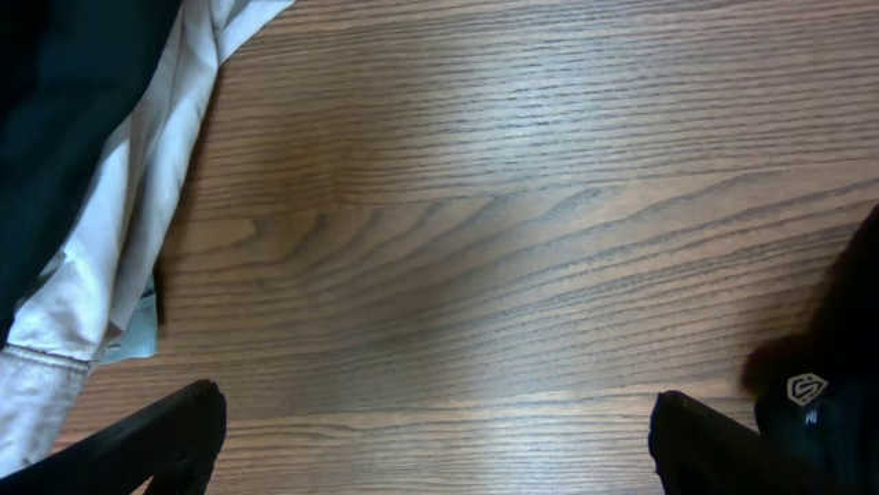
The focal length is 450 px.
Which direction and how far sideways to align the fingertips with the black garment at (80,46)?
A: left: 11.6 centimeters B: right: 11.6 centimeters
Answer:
A
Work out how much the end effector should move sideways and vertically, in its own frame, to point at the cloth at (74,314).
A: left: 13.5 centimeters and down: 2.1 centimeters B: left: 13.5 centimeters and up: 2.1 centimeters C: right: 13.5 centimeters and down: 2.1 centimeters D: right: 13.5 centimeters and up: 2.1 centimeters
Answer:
A
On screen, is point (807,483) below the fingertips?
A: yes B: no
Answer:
A
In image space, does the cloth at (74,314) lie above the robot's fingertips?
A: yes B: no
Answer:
A
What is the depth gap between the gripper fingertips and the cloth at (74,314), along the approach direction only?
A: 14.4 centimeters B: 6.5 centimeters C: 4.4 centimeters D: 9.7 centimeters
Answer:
B
